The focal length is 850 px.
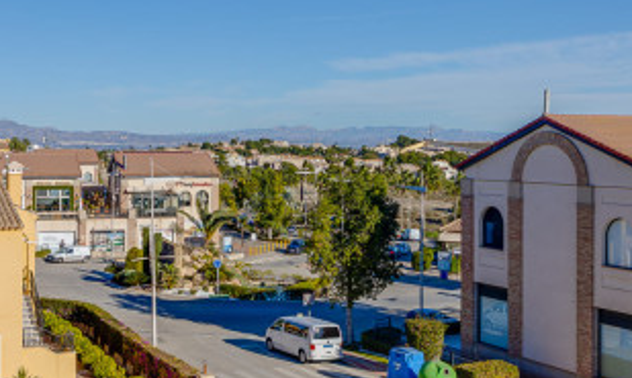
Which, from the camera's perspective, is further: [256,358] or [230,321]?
[230,321]

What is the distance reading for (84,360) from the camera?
31596 mm

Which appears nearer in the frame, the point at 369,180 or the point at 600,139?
the point at 600,139

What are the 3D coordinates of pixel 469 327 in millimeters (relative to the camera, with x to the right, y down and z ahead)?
(6286, 5796, 36559)

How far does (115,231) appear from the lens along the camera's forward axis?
247 ft

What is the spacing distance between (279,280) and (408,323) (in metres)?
28.4

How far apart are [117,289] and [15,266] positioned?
31.1m

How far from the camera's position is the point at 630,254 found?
98.1 ft

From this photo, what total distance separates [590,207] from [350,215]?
37.9 feet

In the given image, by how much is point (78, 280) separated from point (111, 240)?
16.7 m

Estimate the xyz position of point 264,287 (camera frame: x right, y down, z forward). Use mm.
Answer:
(-3627, 6829, 59100)

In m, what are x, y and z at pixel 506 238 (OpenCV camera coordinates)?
(7.41, 1.94, 34.80)

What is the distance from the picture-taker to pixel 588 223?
31.2m

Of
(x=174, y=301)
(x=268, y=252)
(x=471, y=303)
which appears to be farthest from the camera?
(x=268, y=252)

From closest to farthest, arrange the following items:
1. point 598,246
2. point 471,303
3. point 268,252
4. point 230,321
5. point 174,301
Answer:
1. point 598,246
2. point 471,303
3. point 230,321
4. point 174,301
5. point 268,252

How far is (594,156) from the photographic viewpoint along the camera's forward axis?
102 feet

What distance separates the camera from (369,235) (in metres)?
39.0

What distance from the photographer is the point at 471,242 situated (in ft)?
121

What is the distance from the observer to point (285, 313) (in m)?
49.3

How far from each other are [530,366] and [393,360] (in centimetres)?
616

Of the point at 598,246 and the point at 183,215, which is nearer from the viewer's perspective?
the point at 598,246

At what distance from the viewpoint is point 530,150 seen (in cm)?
3376

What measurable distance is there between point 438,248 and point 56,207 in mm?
34878
